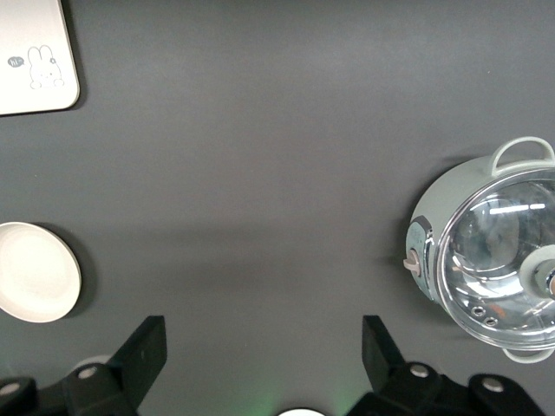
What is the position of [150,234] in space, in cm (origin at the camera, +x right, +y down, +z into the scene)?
(-23.0, 4.5, 59.5)

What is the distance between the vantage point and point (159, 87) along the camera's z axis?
0.528 meters

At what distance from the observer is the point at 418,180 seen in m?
0.528

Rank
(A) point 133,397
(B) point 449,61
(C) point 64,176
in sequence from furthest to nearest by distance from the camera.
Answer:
1. (C) point 64,176
2. (B) point 449,61
3. (A) point 133,397

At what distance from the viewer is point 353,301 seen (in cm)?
59.1

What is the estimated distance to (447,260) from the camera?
1.395 ft

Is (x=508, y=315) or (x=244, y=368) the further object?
(x=244, y=368)

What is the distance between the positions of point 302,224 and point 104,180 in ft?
1.145

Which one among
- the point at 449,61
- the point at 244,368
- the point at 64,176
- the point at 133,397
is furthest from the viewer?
the point at 244,368

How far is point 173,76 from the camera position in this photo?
522 mm

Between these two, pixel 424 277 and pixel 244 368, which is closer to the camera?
pixel 424 277

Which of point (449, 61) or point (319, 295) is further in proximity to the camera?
point (319, 295)

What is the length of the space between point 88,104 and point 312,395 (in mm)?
664

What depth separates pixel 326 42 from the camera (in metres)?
0.490

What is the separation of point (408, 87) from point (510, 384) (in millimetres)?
478

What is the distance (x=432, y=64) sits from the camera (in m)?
0.484

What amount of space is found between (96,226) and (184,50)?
34.2 cm

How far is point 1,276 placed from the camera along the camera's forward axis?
0.641 meters

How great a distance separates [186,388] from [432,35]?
2.501 feet

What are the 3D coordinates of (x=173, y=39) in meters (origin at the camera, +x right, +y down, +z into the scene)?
(-0.162, -0.259, 0.508)

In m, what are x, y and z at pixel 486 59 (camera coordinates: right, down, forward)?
(0.296, -0.215, 0.476)

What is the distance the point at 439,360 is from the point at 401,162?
0.372 metres

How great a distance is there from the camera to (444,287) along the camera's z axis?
1.416 ft
